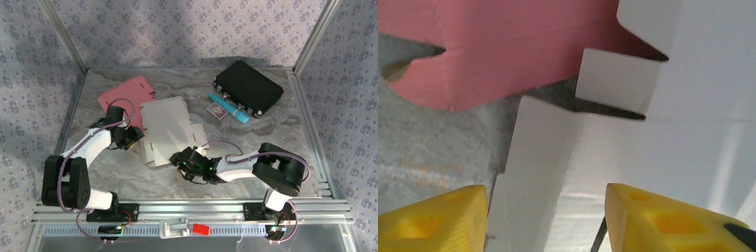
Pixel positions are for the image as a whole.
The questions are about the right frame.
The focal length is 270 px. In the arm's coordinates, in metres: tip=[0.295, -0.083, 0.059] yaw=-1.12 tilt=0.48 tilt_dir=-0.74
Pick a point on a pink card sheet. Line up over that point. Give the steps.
Pink card sheet: pixel (511, 10)
Going straight down, the gripper lands at: (506, 148)
Error right in the image ≈ 0.006 m
Error up in the image ≈ 0.065 m
Image right, in the arm's axes = (cos(yaw), sin(yaw)) = (cos(-1.12), sin(-1.12)) = (0.436, -0.900)
Image up, in the arm's axes = (-sin(yaw), cos(yaw)) = (0.900, 0.436)
Move = error right × image right + error up × image up = 0.006 × (0.436, -0.900) + 0.065 × (0.900, 0.436) = (0.061, 0.023) m
New position = tip + move = (0.295, -0.083) + (0.061, 0.023) = (0.356, -0.060) m
Length of the move = √(0.061² + 0.023²) = 0.065 m
Lined up to begin with (within 0.02 m)? 0.065 ≥ 0.02, so no
